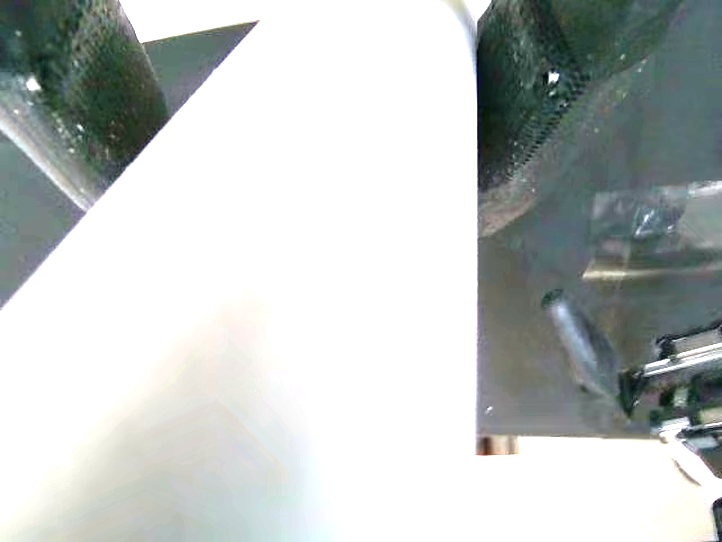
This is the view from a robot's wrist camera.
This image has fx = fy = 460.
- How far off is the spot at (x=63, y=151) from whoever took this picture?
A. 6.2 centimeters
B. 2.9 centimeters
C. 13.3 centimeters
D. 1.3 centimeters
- A.
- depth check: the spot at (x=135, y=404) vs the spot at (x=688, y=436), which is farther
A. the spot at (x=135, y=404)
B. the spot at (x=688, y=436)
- B.
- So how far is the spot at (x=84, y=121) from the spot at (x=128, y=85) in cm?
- 1.0 centimeters
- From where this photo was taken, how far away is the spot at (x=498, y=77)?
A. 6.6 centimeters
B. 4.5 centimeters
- A.
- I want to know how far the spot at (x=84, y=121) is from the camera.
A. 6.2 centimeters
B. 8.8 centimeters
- A.
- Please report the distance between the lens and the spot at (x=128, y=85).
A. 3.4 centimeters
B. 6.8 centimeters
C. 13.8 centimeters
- B.
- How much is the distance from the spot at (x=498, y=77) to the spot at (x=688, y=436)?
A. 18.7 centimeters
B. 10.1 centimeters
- A.
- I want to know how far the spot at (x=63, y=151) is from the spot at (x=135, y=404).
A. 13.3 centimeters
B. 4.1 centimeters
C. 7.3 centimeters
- B.
